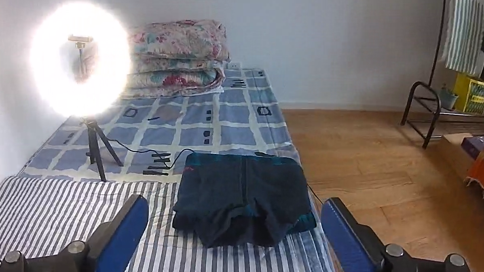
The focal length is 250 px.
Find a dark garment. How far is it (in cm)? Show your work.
Pixel: (231, 199)
Edges: (177, 198), (311, 205)
Apparent size = √((311 − 177)² + (205 − 198)²) = 134 px
Actual size ≈ 28.4 cm
Distance = focal length × actual size ÷ apparent size = 250 × 28.4 ÷ 134 = 53.0 cm
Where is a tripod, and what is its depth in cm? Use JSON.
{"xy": [94, 131], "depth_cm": 60.7}
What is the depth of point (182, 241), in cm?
46.9
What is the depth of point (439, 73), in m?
1.46
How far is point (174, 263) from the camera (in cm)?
42.0
